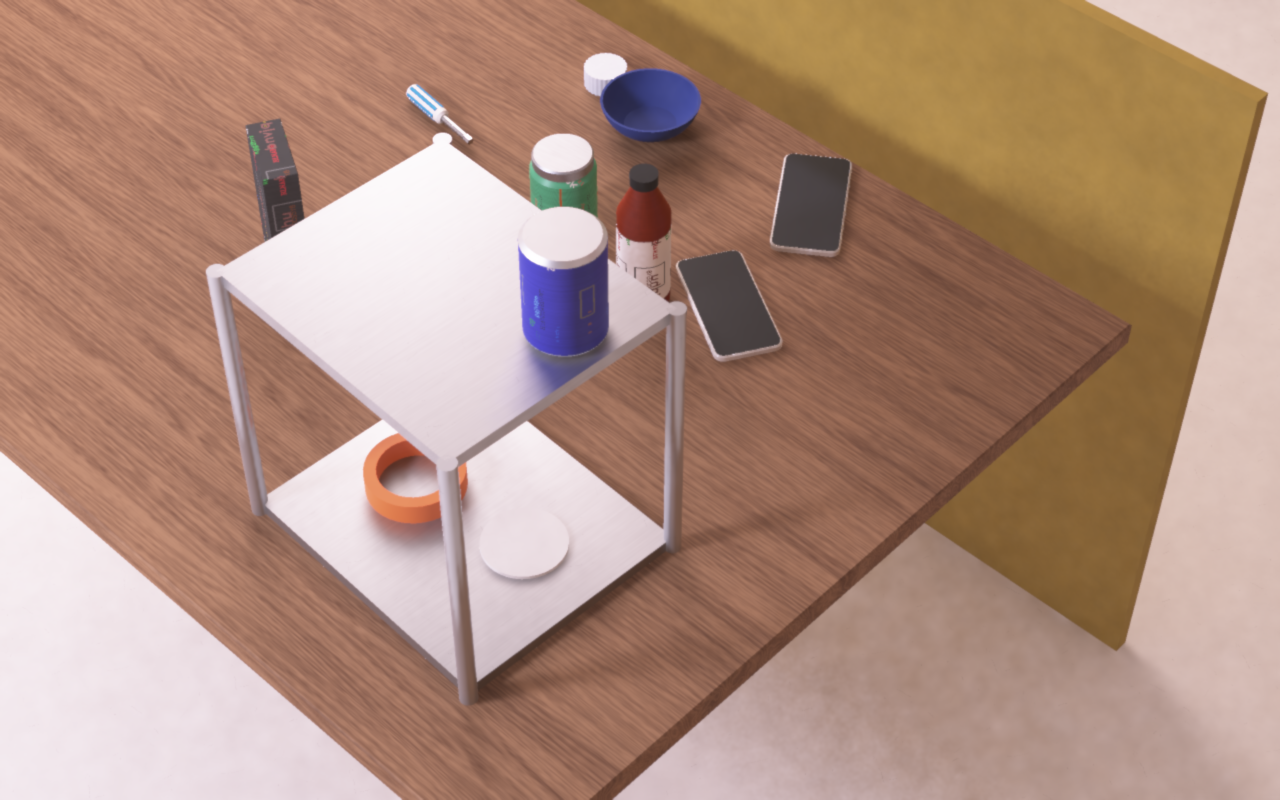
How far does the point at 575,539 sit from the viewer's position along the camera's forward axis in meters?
2.146

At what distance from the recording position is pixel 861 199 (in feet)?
8.221

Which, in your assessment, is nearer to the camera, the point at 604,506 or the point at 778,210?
the point at 604,506

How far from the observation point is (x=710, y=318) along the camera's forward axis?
236.3 cm

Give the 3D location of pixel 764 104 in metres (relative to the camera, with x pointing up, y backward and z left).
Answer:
(0.377, -2.850, -0.159)

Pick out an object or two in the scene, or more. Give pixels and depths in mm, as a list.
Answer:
- phone [811, 205]: 2486 mm
- cap [602, 71]: 2623 mm

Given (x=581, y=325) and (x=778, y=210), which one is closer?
(x=581, y=325)

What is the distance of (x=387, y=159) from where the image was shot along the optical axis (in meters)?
2.552

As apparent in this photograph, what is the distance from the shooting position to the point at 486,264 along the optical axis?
6.442ft

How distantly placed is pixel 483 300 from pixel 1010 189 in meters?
0.899

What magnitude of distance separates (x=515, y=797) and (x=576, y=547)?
27.8cm

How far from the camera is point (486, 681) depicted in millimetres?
2042

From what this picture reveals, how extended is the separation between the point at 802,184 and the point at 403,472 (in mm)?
605

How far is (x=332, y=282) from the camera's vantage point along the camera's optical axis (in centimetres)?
194.7

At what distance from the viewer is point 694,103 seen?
257.9 centimetres

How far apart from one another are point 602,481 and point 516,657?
22.4cm

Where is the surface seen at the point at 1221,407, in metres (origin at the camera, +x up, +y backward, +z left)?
(-0.011, -3.254, -0.848)

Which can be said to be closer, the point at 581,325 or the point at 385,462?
the point at 581,325
